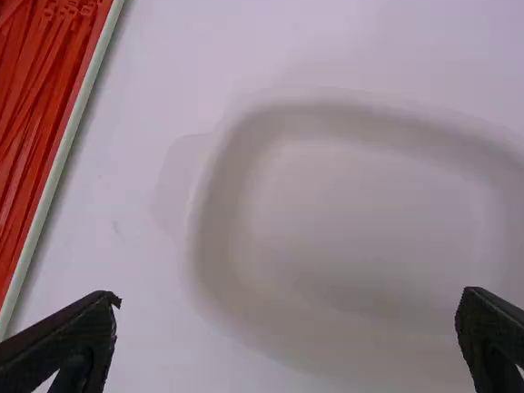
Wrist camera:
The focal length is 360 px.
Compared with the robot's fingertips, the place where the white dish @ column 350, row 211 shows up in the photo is higher.
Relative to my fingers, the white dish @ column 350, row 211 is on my right.
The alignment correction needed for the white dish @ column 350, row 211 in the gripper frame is 0.039 m right and 0.043 m down.
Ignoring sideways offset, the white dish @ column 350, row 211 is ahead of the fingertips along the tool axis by 0.123 m.
